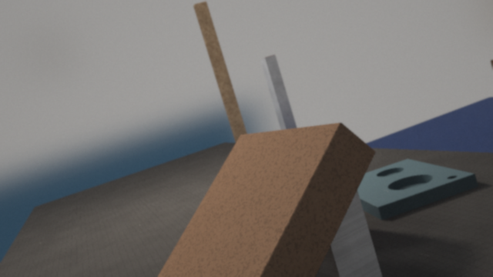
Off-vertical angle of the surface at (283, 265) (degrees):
0 degrees
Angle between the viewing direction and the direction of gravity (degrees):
84 degrees
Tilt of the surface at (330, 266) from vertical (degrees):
0 degrees
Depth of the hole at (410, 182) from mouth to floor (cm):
1.0 cm
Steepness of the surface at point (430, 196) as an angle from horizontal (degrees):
90 degrees
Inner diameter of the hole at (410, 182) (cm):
4.9 cm
